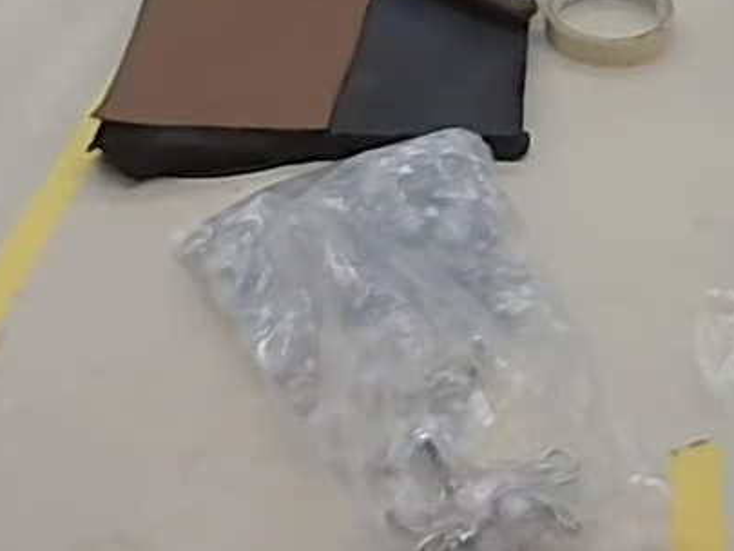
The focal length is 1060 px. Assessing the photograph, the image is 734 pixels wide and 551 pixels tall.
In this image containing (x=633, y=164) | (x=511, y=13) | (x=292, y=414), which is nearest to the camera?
(x=292, y=414)

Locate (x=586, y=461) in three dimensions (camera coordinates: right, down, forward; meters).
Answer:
(0.104, 0.088, 0.498)

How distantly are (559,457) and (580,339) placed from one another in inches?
2.78

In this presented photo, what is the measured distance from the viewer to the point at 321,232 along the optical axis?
552 mm

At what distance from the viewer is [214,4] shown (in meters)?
0.771

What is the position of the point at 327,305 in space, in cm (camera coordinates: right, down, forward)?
(-2.0, 1.5, 53.7)

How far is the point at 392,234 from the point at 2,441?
0.224m

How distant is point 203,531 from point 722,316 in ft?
0.934

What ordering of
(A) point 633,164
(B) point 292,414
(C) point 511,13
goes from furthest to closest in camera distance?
(C) point 511,13, (A) point 633,164, (B) point 292,414

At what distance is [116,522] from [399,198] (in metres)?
0.216

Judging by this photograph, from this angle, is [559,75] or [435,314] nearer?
[435,314]

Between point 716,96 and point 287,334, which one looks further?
point 716,96

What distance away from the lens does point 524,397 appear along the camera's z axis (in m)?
0.513

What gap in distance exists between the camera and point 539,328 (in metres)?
0.532

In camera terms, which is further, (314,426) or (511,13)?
(511,13)

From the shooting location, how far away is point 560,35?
718 millimetres

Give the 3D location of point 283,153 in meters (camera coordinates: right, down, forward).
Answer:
(-0.051, -0.075, 0.660)

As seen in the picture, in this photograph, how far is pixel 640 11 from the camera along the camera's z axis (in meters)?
0.734

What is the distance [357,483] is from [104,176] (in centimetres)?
27.9

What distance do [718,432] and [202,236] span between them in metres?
0.294

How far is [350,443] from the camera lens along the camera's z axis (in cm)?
50.9

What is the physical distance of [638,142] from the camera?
652 mm

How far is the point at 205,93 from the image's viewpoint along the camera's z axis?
69.4cm
